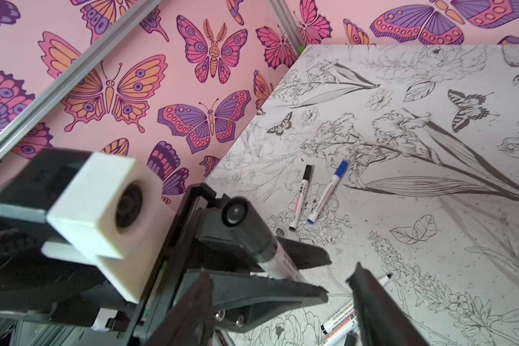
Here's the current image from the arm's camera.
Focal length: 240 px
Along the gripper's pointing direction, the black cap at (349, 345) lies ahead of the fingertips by 5 inches.
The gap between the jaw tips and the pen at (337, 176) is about 16 inches.
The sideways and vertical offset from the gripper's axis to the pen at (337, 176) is 5 inches to the right and 7 inches down.
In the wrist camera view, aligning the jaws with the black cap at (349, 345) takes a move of 4 inches to the right and 11 inches down.
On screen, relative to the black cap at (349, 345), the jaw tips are higher.
